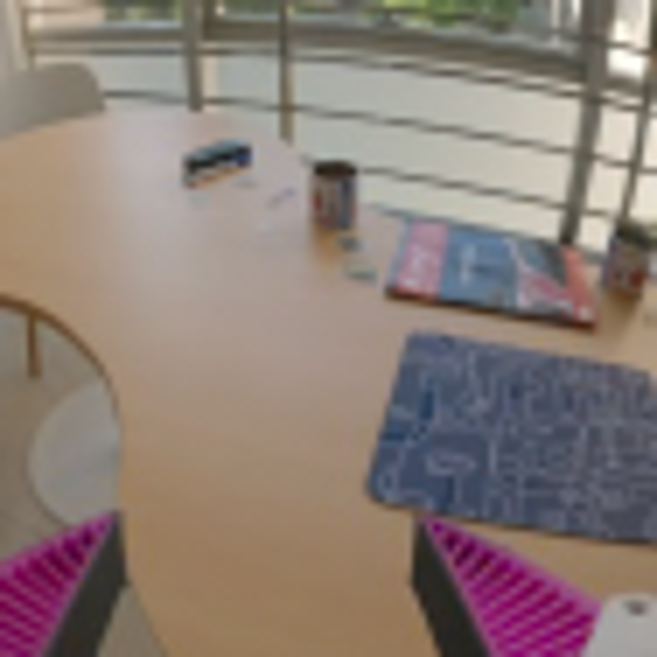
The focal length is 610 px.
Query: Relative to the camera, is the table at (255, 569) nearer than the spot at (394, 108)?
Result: yes
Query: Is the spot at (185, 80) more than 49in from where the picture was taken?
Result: yes
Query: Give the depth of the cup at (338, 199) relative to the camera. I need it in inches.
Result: around 35.4in
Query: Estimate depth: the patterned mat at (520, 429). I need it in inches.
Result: around 23.4in
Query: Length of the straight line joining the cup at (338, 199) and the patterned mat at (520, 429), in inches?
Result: around 18.1in
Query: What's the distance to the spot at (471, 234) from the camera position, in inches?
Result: around 36.0in
